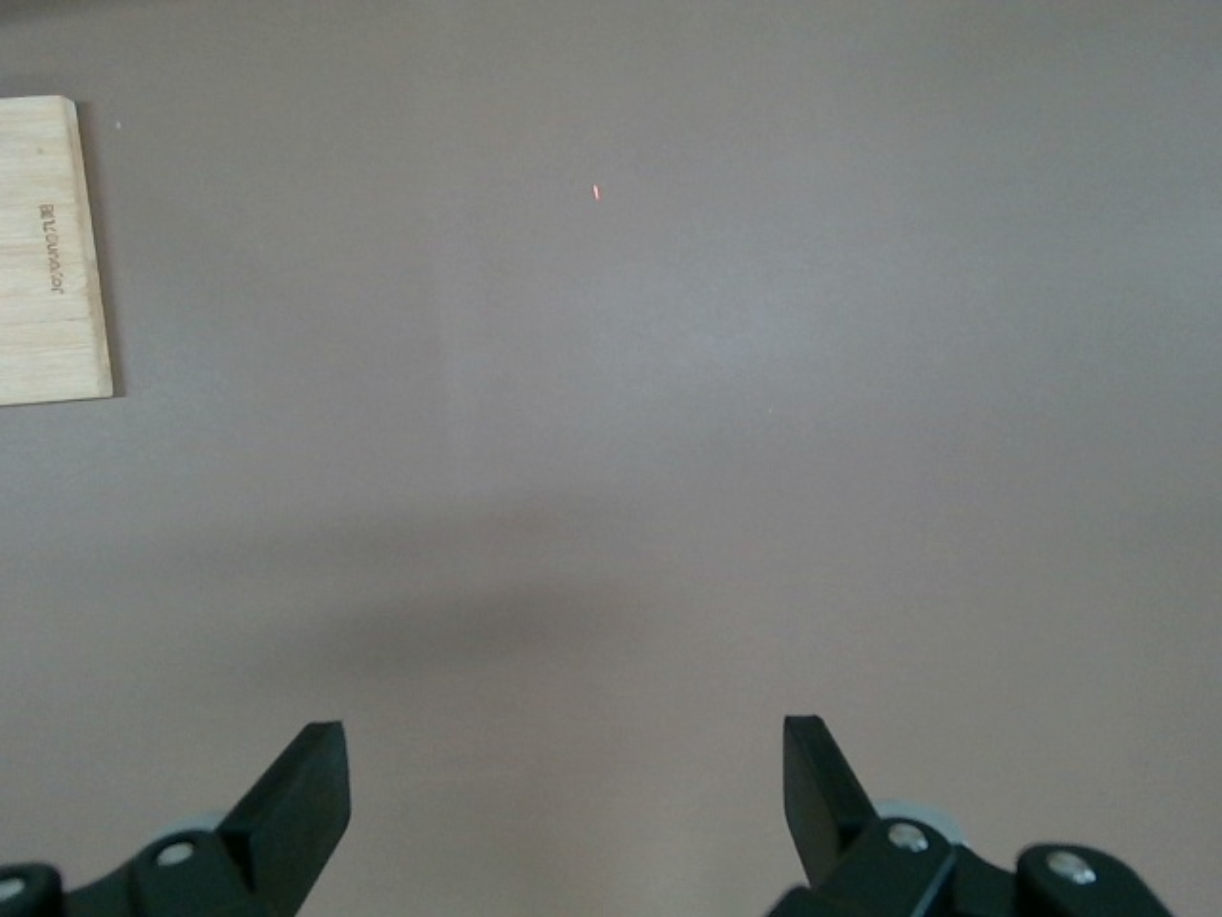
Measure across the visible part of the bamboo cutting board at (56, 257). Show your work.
Physical span ≈ 24.3 cm
Edge pixels: (56, 98), (56, 400)
Apparent span = 400 − 98 = 302 px
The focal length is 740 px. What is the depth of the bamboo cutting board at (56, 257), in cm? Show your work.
Distance = focal length × physical span / apparent span = 740 × 24.3 / 302 = 59.5 cm
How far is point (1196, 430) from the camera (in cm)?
63.0
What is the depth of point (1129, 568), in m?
0.640
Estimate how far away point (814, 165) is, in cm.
61.0
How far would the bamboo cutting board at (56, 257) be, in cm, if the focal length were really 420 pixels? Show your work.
Distance = focal length × physical span / apparent span = 420 × 24.3 / 302 = 33.8 cm
